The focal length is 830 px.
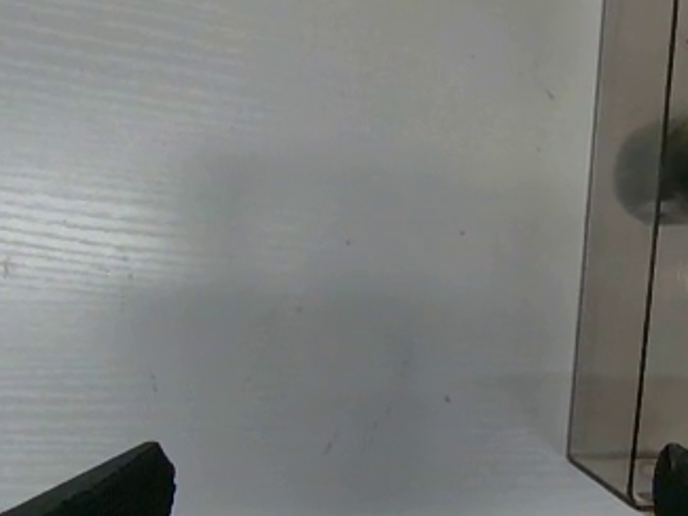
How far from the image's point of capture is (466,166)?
1.075 ft

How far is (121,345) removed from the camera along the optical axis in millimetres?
309

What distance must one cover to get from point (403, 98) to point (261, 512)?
16.8cm

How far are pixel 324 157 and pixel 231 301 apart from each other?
0.209ft

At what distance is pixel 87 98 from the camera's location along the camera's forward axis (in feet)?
1.005

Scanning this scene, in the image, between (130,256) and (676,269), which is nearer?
(130,256)

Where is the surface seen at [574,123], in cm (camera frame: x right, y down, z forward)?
(9.3, -5.4, 33.5)

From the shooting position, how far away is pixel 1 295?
0.994 ft

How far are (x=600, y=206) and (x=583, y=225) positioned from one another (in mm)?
10

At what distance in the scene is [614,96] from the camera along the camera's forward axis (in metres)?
0.336

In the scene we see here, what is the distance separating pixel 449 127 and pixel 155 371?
0.471 feet

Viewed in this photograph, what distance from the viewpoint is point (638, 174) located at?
338 mm

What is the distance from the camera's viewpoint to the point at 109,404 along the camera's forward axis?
0.309 meters

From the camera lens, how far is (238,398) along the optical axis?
31.6 cm

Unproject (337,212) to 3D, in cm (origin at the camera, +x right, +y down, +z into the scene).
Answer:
(-0.2, -1.7, 32.1)

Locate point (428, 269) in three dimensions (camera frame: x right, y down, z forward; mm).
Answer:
(33, 5, 326)

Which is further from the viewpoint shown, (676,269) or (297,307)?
(676,269)

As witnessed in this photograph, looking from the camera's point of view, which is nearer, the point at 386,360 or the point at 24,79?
the point at 24,79

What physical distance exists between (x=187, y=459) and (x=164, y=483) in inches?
6.82

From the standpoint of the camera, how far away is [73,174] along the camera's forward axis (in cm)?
30.6

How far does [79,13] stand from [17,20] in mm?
20
